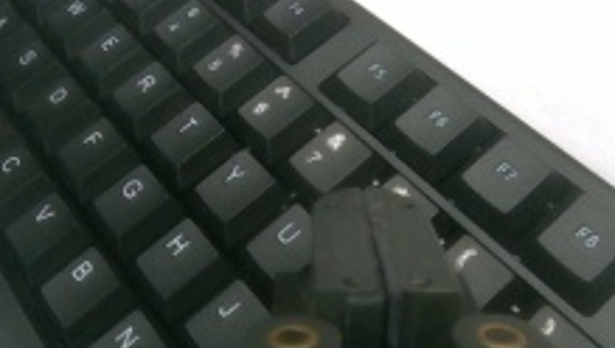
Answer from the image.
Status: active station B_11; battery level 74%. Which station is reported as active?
Station B_11.
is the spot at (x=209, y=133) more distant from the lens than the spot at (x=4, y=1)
No
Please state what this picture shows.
The picture shows a close view of a black computer keyboard, with the dark jaws of a gripper positioned above its keys.
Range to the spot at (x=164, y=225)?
130 mm
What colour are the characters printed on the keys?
The characters are white.
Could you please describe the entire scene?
A black keyboard with pale lettering lies diagonally across the view, with letter, number and function keys visible. A dark two-part gripper extends from the lower edge over the keys. A plain, bright white area fills the upper right corner.
